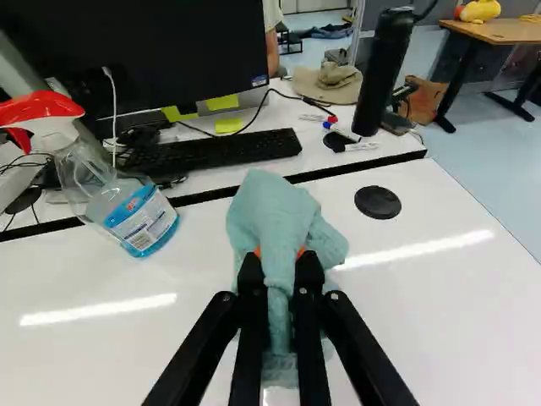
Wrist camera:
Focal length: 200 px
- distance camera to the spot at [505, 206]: 127.7 cm
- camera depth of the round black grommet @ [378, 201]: 41.3 cm
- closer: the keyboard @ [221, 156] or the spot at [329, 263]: The spot at [329, 263]
